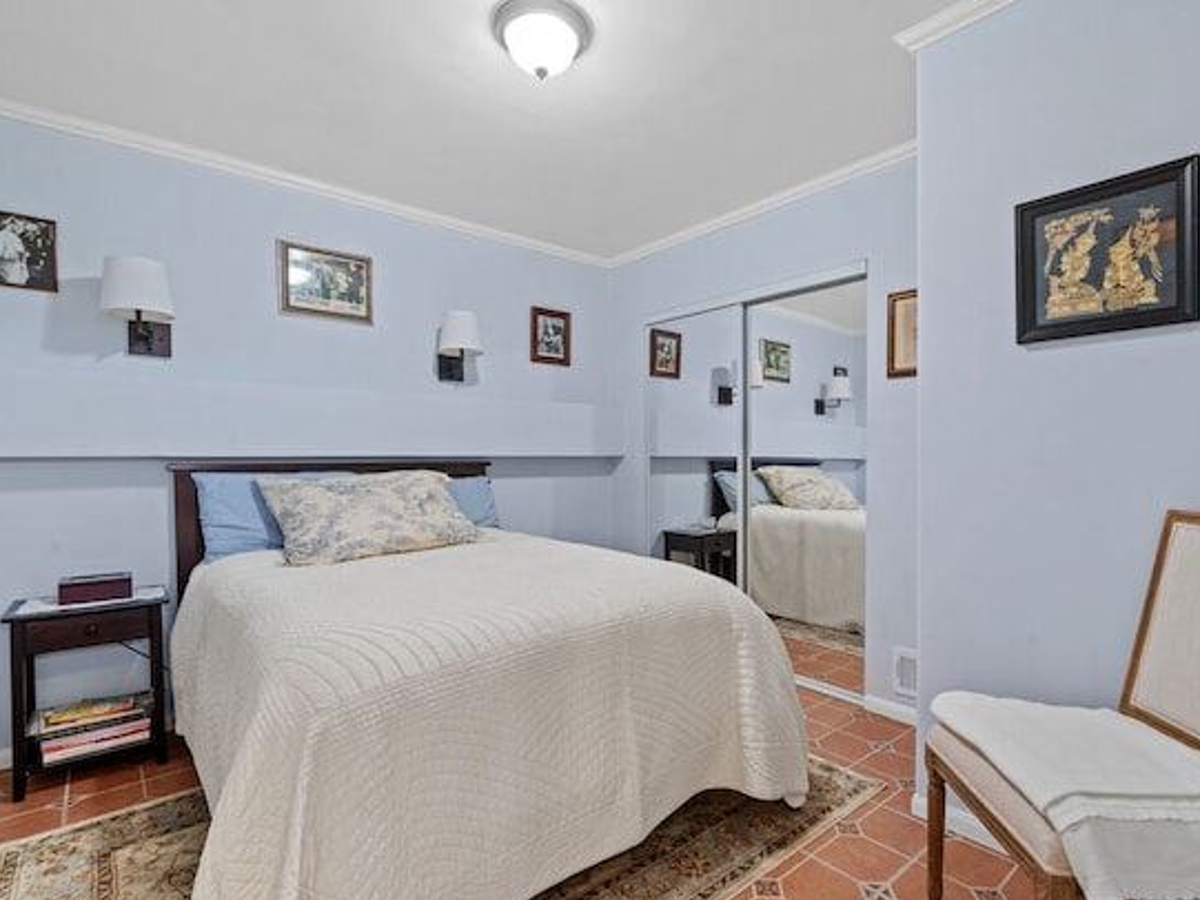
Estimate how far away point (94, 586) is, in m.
2.287
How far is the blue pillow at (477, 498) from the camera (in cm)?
327.0
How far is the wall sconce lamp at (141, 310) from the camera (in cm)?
243.6
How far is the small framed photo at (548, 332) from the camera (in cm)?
390.6
